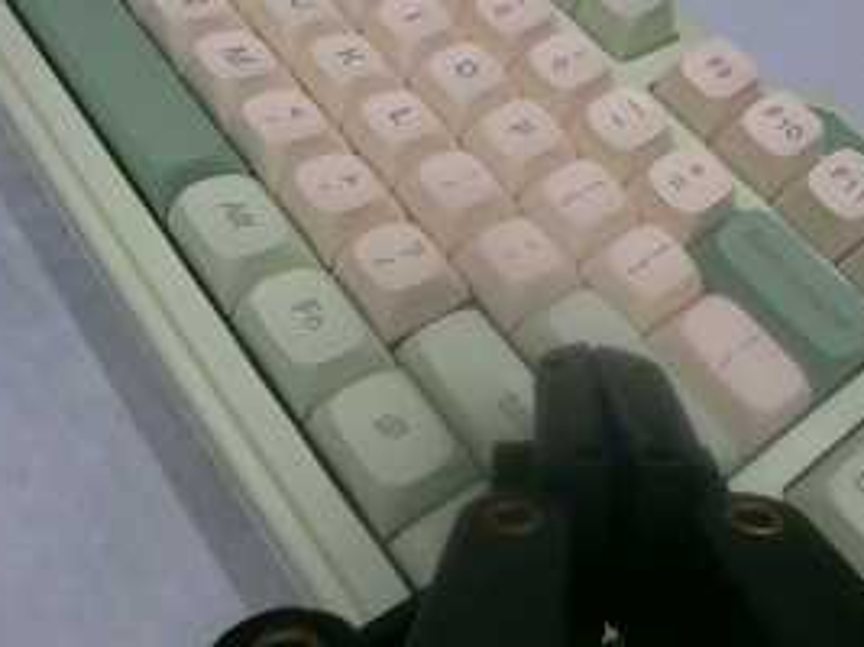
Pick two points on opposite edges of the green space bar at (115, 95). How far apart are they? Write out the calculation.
True size ≈ 1.7 cm
Endpoints: (88, 115), (164, 61)
Size in pixels = √((164 - 88)² + (115 - 61)²) = 93 px
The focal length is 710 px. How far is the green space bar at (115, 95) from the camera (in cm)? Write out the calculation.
Distance = focal length · true size / size in pixels = 710 · 1.7 / 93 = 13.0 cm
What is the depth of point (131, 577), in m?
0.11
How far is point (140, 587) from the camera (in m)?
0.11
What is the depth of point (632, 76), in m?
0.16
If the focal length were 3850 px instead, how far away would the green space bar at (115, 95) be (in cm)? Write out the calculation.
Distance = focal length · true size / size in pixels = 3850 · 1.7 / 93 = 70.4 cm
